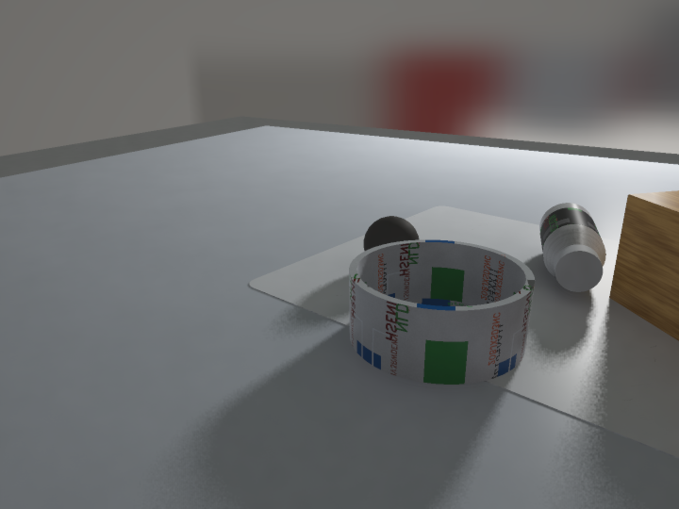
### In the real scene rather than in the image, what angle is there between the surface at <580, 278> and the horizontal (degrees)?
90°.

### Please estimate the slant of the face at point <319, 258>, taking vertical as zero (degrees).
89°.

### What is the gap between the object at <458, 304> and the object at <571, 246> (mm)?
51 millimeters.

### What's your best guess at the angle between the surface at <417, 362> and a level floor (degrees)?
89°.

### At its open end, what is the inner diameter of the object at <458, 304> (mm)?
96 millimeters.

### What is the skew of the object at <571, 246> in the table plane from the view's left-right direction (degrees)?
74°.

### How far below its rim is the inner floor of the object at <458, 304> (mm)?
41 millimeters.

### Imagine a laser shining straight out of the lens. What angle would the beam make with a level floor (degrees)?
21°.

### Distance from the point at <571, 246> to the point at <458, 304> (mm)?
89 millimeters.

